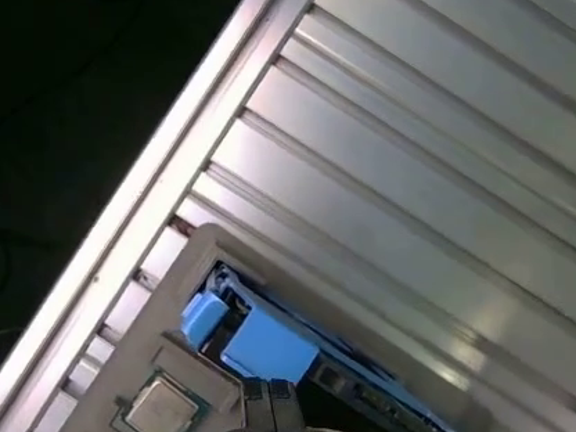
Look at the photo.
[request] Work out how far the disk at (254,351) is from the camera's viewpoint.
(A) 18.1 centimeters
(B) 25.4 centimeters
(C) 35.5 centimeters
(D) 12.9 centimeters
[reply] A
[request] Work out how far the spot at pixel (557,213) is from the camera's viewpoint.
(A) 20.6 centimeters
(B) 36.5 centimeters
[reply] B
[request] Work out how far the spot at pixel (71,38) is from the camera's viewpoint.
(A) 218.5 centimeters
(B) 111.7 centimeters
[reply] B
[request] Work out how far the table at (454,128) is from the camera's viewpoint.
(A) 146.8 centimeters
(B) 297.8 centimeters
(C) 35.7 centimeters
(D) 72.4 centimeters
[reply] C
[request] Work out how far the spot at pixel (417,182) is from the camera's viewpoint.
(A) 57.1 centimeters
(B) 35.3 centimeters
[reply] B
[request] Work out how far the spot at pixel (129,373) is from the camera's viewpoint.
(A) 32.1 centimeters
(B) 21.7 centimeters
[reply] A
